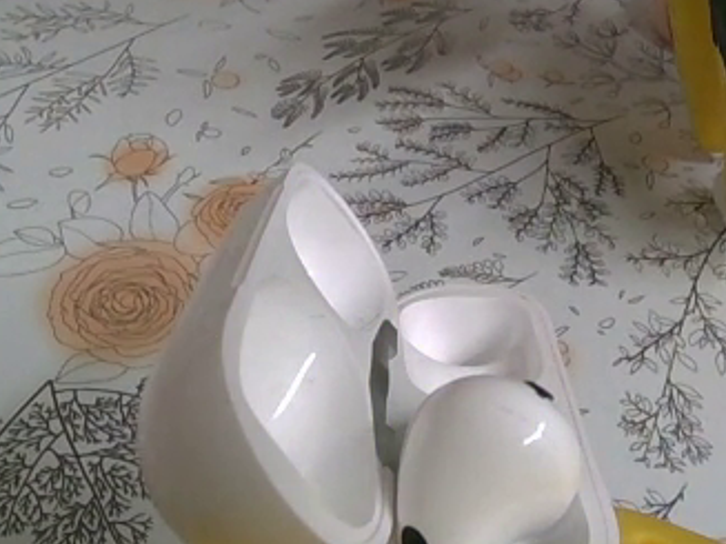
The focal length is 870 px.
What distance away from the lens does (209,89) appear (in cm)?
29.3

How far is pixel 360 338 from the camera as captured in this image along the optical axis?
0.294 ft

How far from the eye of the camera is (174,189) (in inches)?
10.22

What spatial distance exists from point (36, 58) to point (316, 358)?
25.6 centimetres

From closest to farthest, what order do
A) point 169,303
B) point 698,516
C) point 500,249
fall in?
point 698,516 < point 169,303 < point 500,249

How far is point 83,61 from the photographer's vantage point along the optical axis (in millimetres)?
299

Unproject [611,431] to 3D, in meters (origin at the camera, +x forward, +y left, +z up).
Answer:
(0.212, -0.062, -0.040)

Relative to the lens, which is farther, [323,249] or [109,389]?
[109,389]

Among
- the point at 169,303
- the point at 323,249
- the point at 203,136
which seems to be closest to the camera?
the point at 323,249

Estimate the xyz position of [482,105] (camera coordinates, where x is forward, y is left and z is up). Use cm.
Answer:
(30.0, -4.2, 5.9)

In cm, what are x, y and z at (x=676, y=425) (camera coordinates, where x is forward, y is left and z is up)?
(21.4, -8.0, -3.9)

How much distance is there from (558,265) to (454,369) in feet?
0.511

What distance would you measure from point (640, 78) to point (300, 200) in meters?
0.256

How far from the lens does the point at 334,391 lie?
7.5 centimetres

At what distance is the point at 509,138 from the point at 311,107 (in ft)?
0.220

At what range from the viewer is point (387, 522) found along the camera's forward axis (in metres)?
0.069

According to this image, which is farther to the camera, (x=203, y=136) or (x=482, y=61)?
(x=482, y=61)

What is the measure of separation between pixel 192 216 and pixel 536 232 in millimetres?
101

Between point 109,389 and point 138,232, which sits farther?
point 138,232

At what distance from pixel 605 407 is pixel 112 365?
0.122 m

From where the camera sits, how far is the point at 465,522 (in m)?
0.067

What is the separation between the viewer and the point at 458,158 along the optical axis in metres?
0.278

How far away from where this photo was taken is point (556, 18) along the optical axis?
34.3 centimetres
